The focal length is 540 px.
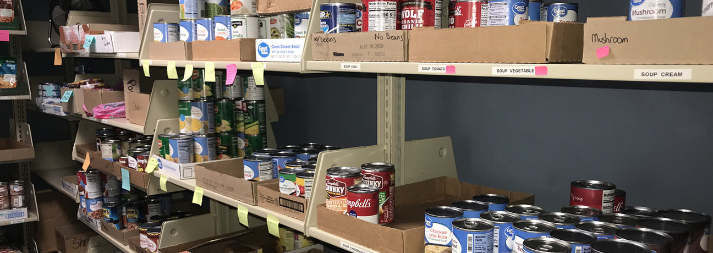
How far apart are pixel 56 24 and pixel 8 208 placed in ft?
4.32

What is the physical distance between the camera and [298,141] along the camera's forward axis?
322cm

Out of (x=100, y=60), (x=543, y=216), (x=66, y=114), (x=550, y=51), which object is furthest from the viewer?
(x=100, y=60)

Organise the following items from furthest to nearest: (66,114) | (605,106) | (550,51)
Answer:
(66,114), (605,106), (550,51)

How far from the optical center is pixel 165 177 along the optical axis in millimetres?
2564

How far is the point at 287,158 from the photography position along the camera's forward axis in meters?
2.08

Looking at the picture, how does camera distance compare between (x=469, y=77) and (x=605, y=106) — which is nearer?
(x=605, y=106)

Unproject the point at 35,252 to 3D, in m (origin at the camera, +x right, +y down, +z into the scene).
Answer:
(-2.42, 0.95, 4.11)

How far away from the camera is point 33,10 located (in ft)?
13.9

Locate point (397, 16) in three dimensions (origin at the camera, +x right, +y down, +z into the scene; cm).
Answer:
(11, -31, 152)

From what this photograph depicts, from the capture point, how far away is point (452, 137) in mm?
2303

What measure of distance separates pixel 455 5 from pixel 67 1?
10.3 ft

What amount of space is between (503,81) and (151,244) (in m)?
1.94

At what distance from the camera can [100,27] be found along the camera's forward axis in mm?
3146

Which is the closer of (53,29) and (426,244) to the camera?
(426,244)

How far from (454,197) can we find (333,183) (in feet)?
1.95

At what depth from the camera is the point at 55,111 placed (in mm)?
3641

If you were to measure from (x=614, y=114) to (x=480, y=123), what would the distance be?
1.75ft

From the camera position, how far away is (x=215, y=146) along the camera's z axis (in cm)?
252

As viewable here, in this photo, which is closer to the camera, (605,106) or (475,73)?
(475,73)

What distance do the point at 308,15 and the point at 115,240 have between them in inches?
86.0

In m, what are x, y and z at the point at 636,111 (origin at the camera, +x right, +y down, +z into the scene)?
(0.88, -0.05, 1.71)

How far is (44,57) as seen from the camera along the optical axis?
173 inches
